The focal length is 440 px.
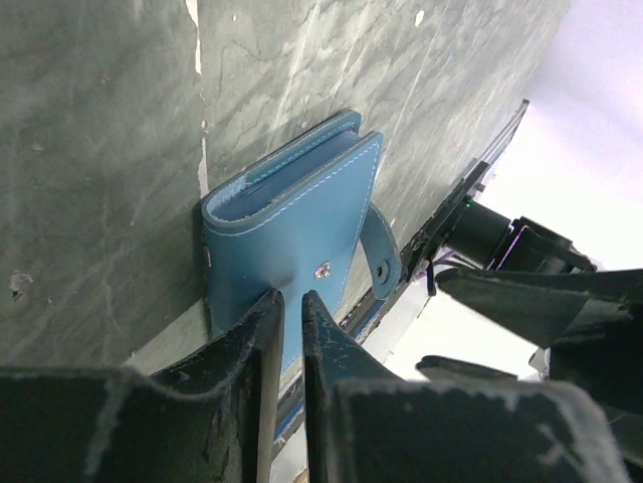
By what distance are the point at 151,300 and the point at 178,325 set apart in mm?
22

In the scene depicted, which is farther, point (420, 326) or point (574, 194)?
point (420, 326)

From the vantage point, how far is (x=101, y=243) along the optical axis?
0.093 m

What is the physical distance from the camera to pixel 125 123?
3.24 inches

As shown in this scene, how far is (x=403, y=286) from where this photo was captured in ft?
1.685

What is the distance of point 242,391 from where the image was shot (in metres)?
0.069

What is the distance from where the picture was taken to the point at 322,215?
14.1 cm

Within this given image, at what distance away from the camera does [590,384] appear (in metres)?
0.183

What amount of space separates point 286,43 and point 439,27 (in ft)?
0.380

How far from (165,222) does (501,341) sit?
1.087 m

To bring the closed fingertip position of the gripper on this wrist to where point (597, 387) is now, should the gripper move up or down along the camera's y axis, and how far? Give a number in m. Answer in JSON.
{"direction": "down", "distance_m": 0.042}

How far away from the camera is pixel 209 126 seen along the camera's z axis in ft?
0.338

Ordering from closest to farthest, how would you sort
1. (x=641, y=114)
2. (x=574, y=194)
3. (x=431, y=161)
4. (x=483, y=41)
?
(x=483, y=41) < (x=431, y=161) < (x=641, y=114) < (x=574, y=194)

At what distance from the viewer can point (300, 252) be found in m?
0.143

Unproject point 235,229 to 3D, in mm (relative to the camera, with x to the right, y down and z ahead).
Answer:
(-23, -3, 113)

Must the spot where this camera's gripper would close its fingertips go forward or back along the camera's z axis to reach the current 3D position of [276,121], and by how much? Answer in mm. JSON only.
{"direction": "back", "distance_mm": 23}

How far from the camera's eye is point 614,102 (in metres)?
0.615

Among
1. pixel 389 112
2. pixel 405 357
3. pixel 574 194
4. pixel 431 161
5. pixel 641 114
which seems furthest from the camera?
pixel 405 357

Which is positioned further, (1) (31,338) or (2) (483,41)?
(2) (483,41)

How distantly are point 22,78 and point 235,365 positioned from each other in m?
0.058

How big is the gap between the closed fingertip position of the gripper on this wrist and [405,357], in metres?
0.963

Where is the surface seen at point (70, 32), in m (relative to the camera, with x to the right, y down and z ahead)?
(-0.039, -0.032, 0.066)

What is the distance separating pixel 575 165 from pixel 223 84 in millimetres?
731

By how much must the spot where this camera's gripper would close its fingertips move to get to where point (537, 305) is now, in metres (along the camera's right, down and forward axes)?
(0.094, 0.006, 0.021)

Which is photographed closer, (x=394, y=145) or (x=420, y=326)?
(x=394, y=145)

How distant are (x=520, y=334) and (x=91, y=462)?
0.630 feet

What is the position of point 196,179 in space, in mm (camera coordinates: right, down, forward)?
(-32, -16, 109)
